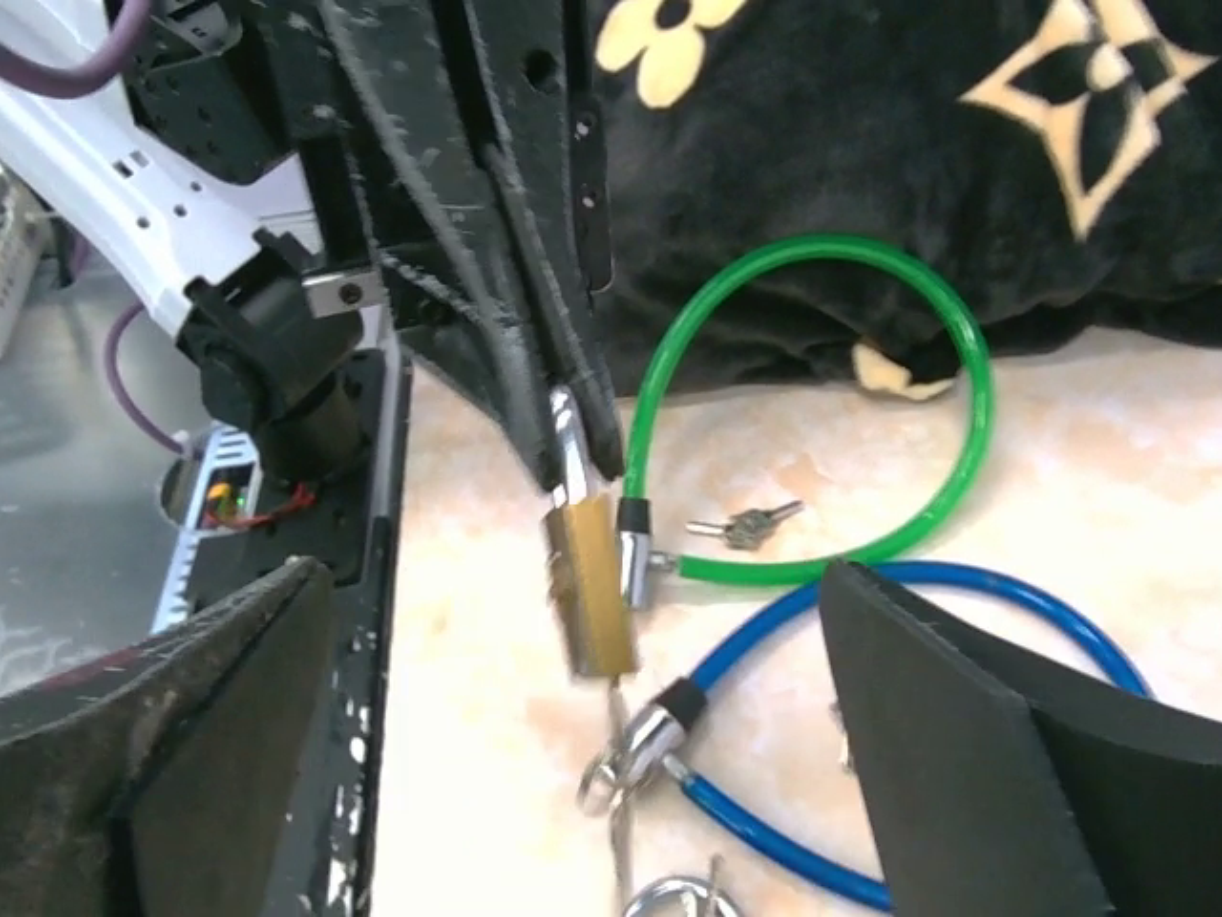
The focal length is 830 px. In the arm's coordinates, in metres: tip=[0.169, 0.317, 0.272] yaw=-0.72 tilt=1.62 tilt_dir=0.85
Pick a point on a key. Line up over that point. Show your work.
Key: at (745, 530)
Spot straight below the gripper: (585, 578)
Offset right in the picture ≈ 0.069 m
Offset up in the picture ≈ 0.205 m
Picture right, in the arm's axes = (cos(yaw), sin(yaw)) = (cos(-0.72), sin(-0.72)) = (0.752, -0.659)
Picture up, in the arm's axes = (-sin(yaw), cos(yaw)) = (0.659, 0.752)
Move = offset right · picture right + offset up · picture up = 0.069 · (0.752, -0.659) + 0.205 · (0.659, 0.752) = (0.187, 0.109) m
Goal = tip + move = (0.169, 0.317) + (0.187, 0.109) = (0.356, 0.426) m
Distance to move = √(0.187² + 0.109²) = 0.216 m
Lined up to begin with (within 0.02 m)? 0.216 ≥ 0.02, so no
